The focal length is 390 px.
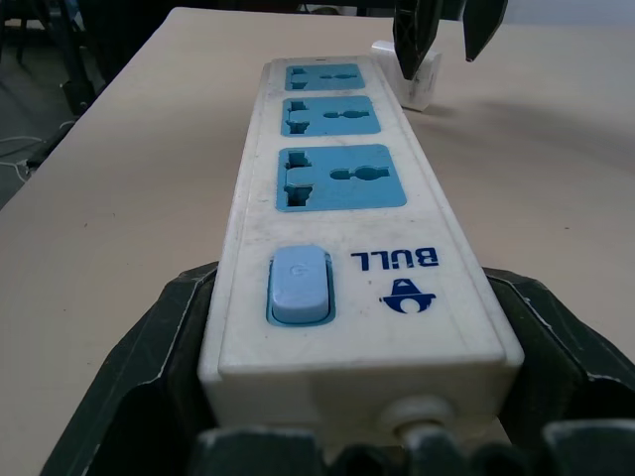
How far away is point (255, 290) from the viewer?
71 millimetres

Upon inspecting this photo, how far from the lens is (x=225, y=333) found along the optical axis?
0.064 meters

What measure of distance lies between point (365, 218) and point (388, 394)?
0.037 metres

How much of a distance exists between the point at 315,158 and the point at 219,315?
57 mm

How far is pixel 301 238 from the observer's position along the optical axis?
0.082m

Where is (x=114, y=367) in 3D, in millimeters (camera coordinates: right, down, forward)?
(-29, 19, 57)

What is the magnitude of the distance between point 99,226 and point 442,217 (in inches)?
5.24

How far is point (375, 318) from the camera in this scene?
0.066m

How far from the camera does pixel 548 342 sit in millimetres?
60

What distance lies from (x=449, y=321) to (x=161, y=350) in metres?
0.046

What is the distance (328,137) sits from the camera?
0.118m

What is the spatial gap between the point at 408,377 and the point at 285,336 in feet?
0.068

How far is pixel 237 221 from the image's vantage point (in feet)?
0.286

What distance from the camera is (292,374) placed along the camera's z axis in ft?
0.198

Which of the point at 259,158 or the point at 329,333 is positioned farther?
the point at 259,158

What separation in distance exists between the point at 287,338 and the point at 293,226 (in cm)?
2.9

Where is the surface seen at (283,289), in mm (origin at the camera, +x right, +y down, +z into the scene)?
(-5, 9, 67)

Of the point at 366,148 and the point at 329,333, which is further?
the point at 366,148

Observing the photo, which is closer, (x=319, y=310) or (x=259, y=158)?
(x=319, y=310)

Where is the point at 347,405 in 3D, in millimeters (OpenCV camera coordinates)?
(6, 28, 66)

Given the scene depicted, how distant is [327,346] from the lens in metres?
0.062
